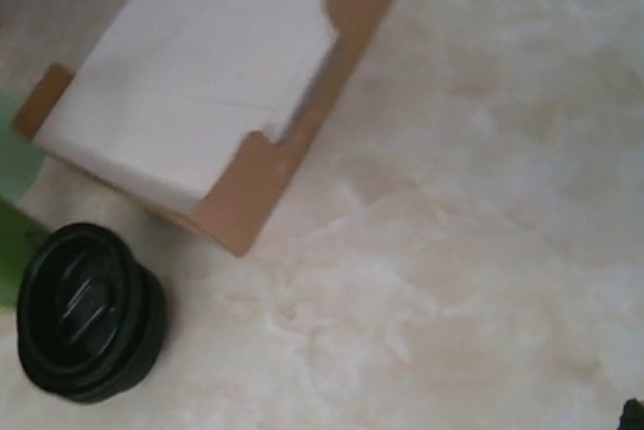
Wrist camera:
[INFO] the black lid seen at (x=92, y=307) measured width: 3.5 inches
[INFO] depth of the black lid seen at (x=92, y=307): 15.2 inches
